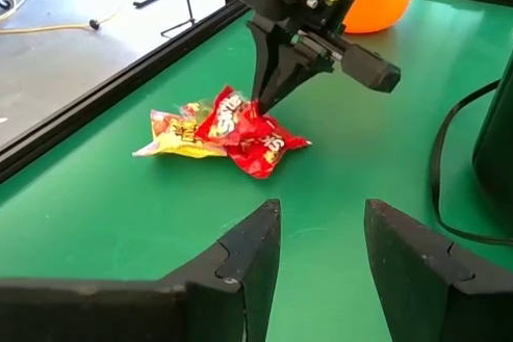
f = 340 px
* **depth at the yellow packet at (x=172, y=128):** 29.7 cm
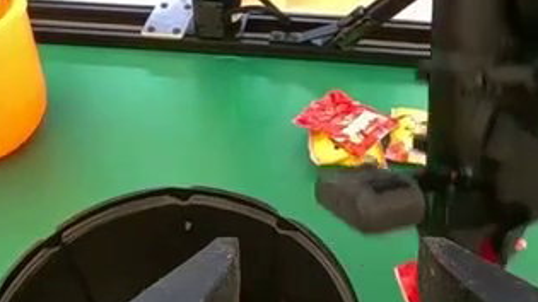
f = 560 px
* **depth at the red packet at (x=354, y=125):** 51.0 cm
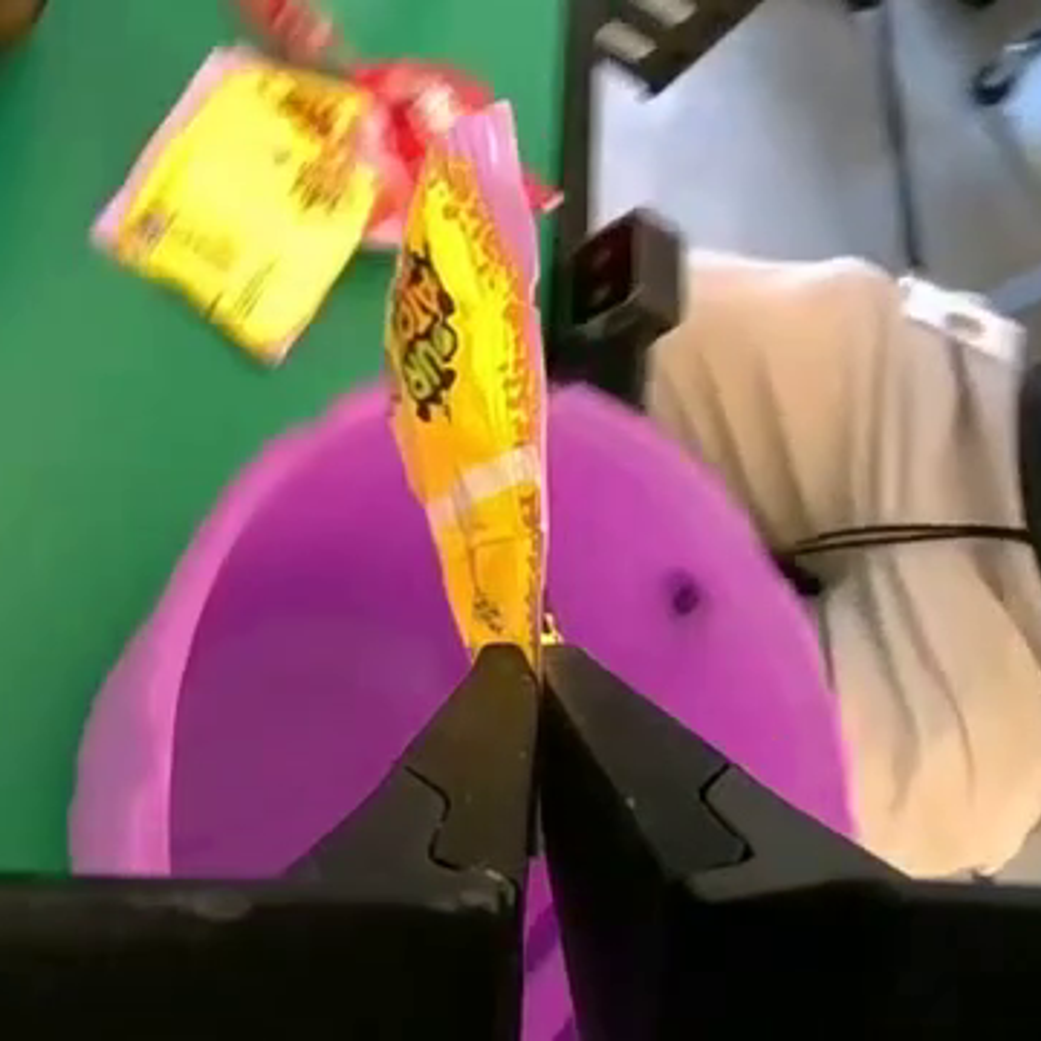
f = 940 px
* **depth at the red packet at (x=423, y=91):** 37.2 cm
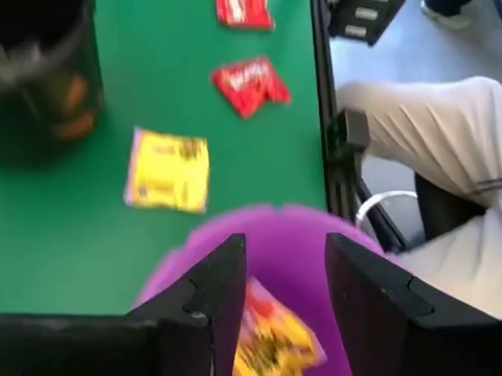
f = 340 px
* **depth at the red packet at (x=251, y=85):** 39.5 cm
